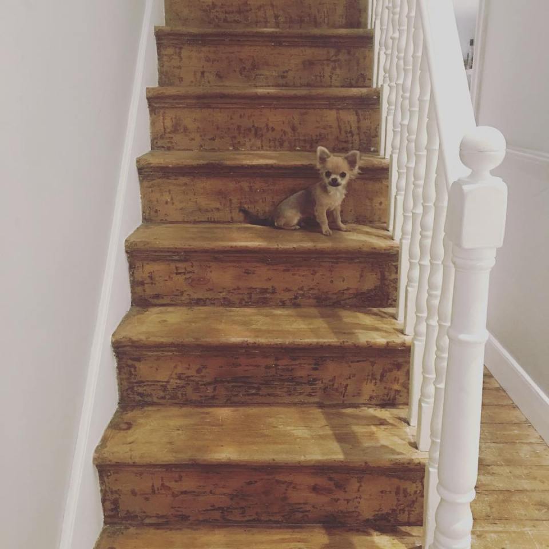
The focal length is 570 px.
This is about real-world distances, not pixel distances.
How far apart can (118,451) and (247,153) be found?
118 cm

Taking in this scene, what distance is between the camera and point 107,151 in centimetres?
169

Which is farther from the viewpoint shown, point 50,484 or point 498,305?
point 498,305

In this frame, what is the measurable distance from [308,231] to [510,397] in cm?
114

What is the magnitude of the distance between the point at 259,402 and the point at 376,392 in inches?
13.6

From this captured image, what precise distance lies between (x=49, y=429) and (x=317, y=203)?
111cm

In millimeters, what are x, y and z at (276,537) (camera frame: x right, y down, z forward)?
(5, 681, 1464)

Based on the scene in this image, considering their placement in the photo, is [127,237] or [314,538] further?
[127,237]

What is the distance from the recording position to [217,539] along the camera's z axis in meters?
1.46

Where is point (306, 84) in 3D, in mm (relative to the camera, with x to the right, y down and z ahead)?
(135, -796, 2371)

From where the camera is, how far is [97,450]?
146cm

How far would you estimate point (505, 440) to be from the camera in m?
2.05

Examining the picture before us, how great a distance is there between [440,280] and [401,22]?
2.92 feet

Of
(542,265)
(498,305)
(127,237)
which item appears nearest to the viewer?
(127,237)

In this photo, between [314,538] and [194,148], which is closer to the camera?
[314,538]

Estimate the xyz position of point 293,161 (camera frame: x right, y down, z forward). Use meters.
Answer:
(0.07, -0.41, 2.04)

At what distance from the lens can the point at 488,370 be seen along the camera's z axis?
2.62 meters

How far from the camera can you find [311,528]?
1497mm

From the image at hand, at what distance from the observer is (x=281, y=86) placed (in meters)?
2.37

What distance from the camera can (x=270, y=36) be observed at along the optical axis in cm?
232

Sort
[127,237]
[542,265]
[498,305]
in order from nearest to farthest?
[127,237]
[542,265]
[498,305]

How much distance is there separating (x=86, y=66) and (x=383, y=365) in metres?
1.16

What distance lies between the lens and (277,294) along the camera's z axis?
1.87 meters
